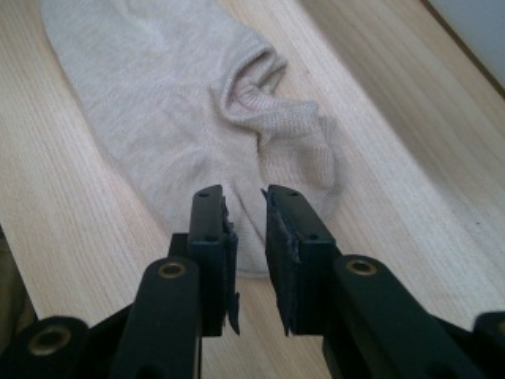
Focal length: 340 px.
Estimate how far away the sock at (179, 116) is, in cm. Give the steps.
Real size ≈ 8.8 cm
Edge pixels: (116, 168), (268, 44)
Size in the image = √((268 − 116)² + (168 − 44)²) = 196 px
Depth = focal length × real size / size in the image = 340 × 8.8 / 196 = 15.3 cm
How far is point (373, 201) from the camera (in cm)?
14.3
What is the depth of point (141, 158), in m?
0.158
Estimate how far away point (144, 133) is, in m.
0.160
